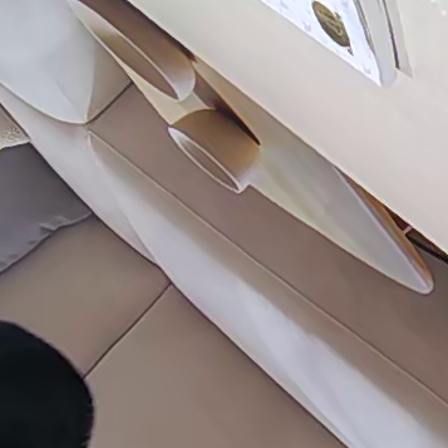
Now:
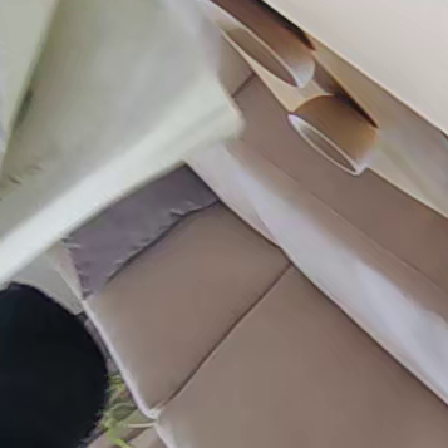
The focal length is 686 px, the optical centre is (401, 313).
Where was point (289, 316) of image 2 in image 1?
[168, 337]
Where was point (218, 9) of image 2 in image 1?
[93, 13]
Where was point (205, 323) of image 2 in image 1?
[75, 346]
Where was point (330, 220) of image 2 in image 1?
[209, 239]
